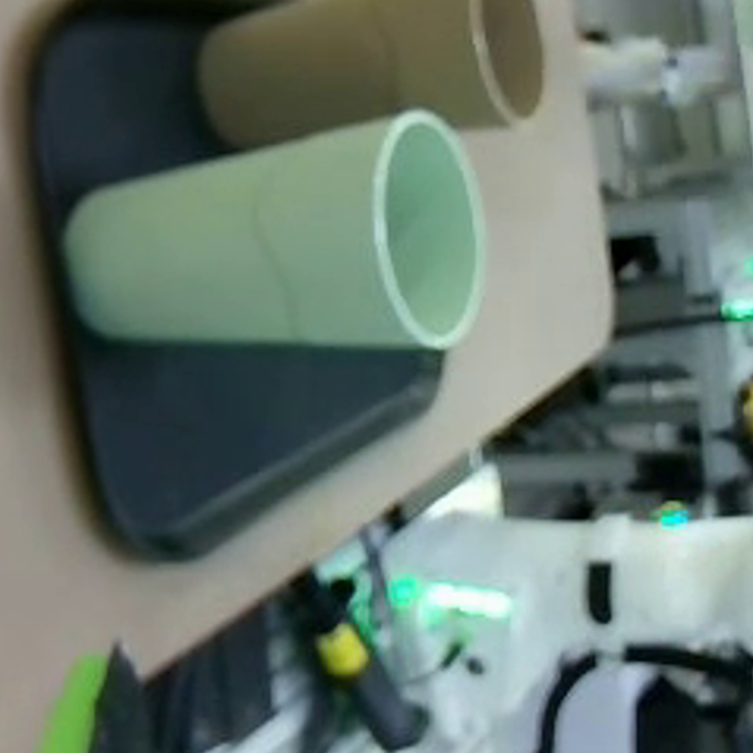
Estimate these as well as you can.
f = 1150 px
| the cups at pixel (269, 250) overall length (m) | 0.174 |
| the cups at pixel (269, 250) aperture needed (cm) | 7.5 |
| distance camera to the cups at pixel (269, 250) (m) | 0.407 |
